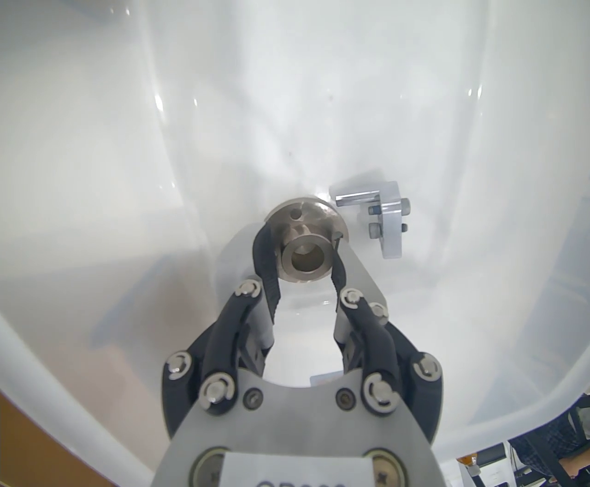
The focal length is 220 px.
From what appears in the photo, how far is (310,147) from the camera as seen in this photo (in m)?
0.116

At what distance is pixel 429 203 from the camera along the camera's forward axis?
13.9cm

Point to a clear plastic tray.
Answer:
(529,414)

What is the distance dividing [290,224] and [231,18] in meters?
0.098

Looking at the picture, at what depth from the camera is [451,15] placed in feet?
0.312

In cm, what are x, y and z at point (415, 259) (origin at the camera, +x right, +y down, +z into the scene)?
(9.0, 1.1, 15.6)

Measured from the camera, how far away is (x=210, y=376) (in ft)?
0.213

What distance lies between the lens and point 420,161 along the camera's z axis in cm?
12.6

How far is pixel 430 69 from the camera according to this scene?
10.6 centimetres

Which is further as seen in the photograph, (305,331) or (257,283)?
(305,331)

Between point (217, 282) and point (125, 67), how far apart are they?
118 millimetres

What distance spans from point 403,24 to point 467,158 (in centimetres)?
8.2

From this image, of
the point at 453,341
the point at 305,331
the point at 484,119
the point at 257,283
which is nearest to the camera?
the point at 257,283

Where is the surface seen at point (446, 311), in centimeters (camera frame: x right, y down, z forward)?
(13.4, 5.8, 18.5)

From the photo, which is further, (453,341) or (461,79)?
(453,341)

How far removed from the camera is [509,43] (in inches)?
4.01

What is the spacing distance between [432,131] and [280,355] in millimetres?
192

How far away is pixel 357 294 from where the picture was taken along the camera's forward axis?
92 millimetres

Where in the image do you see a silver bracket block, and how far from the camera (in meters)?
(387, 216), 0.119 meters

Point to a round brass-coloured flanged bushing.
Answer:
(305, 251)
